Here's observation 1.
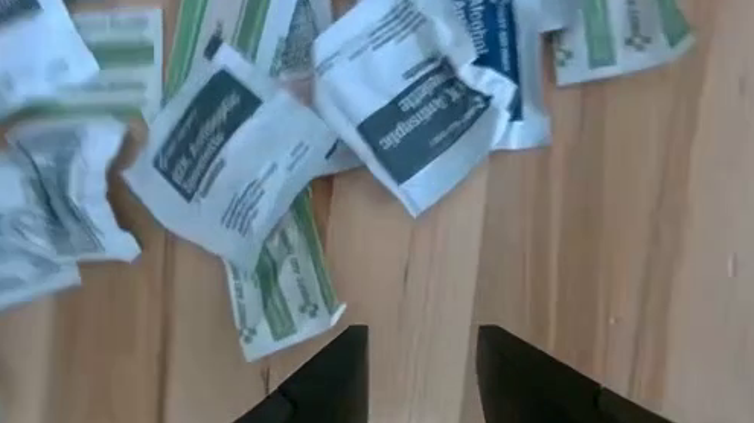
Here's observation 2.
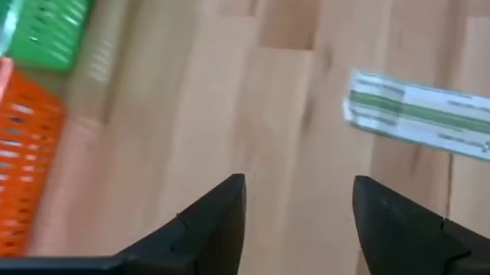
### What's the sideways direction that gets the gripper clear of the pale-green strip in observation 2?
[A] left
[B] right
A

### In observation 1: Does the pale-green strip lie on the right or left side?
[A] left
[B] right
B

